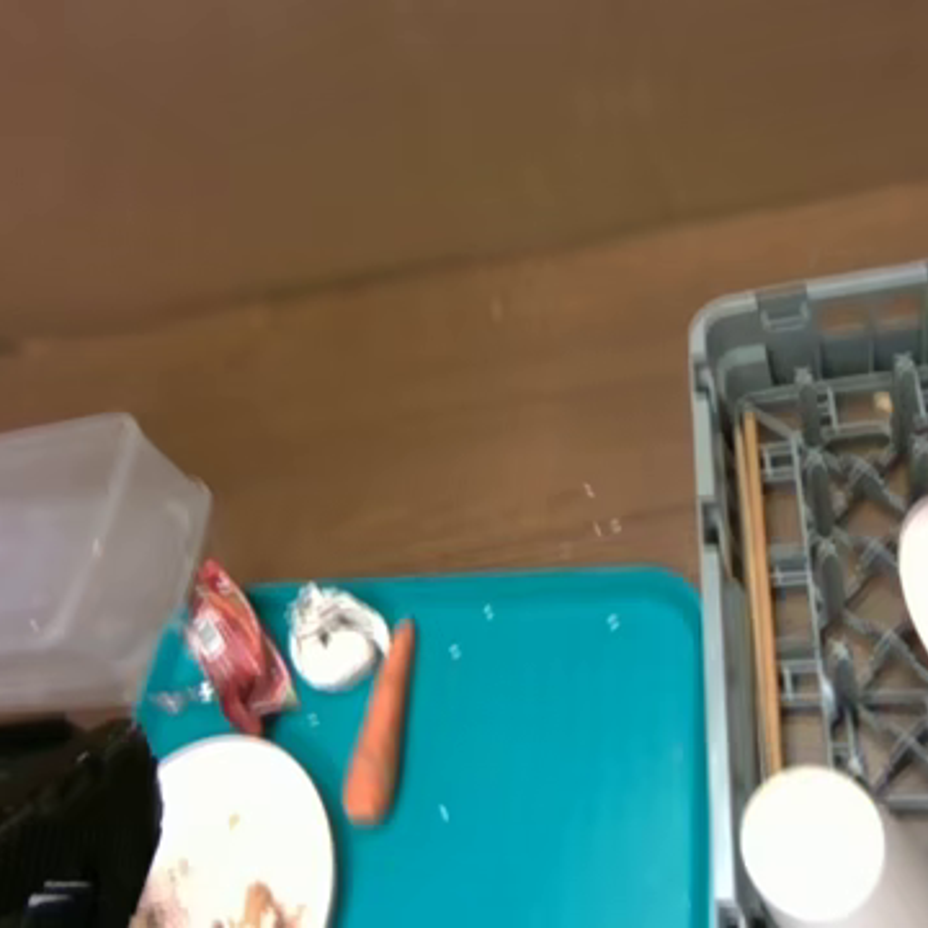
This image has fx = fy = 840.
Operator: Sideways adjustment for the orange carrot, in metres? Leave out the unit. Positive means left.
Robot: +0.109
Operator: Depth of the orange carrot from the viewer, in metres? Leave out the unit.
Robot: 0.497
